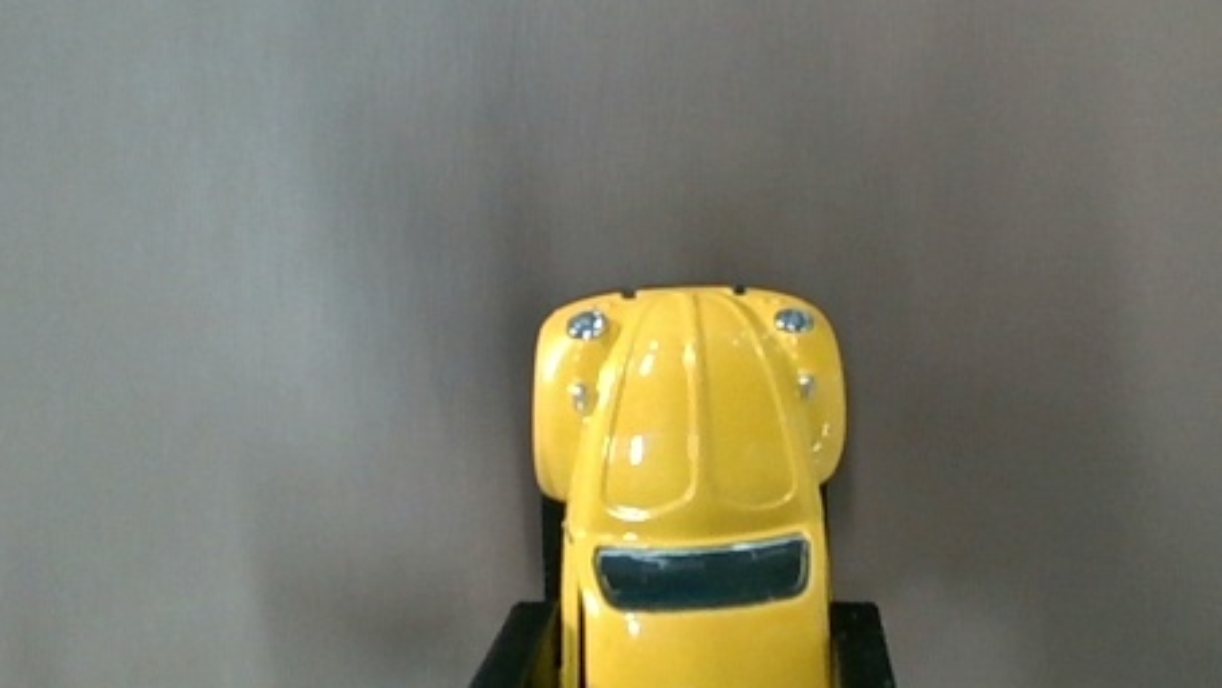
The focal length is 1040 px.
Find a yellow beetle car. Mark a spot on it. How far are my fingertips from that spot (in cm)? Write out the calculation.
Where the fingertips would meet: pixel (692, 658), depth: about 16.4 cm
Yellow beetle car: pixel (686, 401), depth: about 14.8 cm
Forward = object depth - fingertip depth = 14.8 - 16.4 = -1.6 cm
Right of the fingertips: about 0.0 cm
Down from the fingertips: about -4.3 cm
Total distance = sqrt(forward^2 + right^2 + down^2) = sqrt((-1.6)^2 + 0.0^2 + (-4.3)^2) = 4.6 cm
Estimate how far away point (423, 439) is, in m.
0.165
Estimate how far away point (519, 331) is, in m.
0.167
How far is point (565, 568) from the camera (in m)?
0.148
